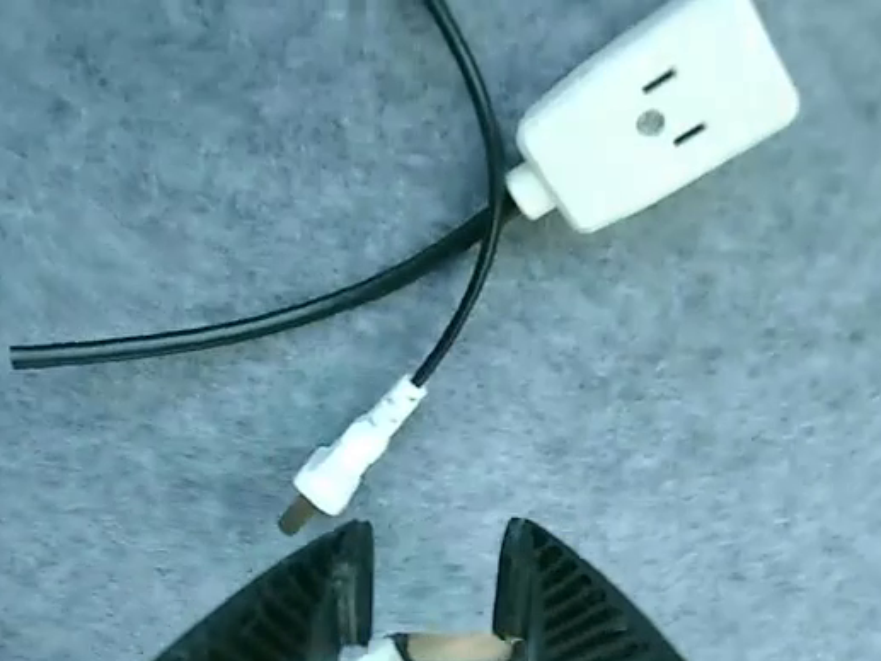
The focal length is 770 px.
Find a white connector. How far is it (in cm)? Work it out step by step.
Position in the image: (326, 484)
Opposite edges: (291, 534), (401, 378)
Size in the image = sqrt((401 - 291)**2 + (534 - 378)**2) = 191 px
Actual size ~ 4.9 cm
Depth = focal length * actual size / size in the image = 770 * 4.9 / 191 = 19.8 cm
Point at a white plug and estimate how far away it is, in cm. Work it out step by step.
Position in the image: (685, 89)
Opposite edges: (603, 49), (682, 186)
Size in the image = sqrt((682 - 603)**2 + (186 - 49)**2) = 158 px
Actual size ~ 3.0 cm
Depth = focal length * actual size / size in the image = 770 * 3.0 / 158 = 14.6 cm
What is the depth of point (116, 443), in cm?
20.8
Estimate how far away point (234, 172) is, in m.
0.175
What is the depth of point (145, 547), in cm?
22.5
